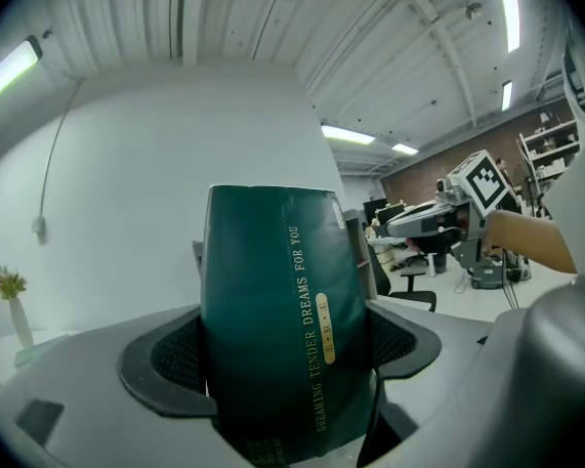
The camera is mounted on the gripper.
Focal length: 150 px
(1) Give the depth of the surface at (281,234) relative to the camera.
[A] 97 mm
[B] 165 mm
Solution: A
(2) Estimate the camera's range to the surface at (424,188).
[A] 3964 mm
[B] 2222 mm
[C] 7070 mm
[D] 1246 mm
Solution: A
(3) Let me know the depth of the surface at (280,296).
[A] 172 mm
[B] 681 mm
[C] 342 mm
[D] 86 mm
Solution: D
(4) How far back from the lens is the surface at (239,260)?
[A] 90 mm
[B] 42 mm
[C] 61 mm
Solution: A
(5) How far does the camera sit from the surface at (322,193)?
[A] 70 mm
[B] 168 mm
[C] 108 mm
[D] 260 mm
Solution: C
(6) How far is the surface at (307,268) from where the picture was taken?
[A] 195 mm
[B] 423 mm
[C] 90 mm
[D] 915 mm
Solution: C
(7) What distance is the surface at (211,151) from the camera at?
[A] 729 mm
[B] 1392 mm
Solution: A
